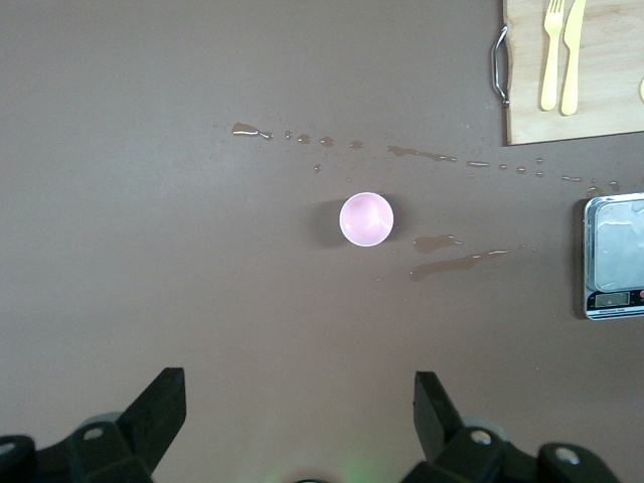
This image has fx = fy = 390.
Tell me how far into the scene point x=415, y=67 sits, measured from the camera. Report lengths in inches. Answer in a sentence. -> Point x=415, y=67 appears at a camera distance of 23.5 inches.
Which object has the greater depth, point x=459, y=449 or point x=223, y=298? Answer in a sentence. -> Of point x=459, y=449 and point x=223, y=298, the more distant from the viewpoint is point x=223, y=298.
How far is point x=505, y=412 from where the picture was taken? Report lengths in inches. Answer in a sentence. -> Seen from the camera, point x=505, y=412 lies at a depth of 27.2 inches.
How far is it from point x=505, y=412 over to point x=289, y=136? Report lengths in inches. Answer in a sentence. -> The vector from point x=505, y=412 to point x=289, y=136 has a length of 23.9 inches.
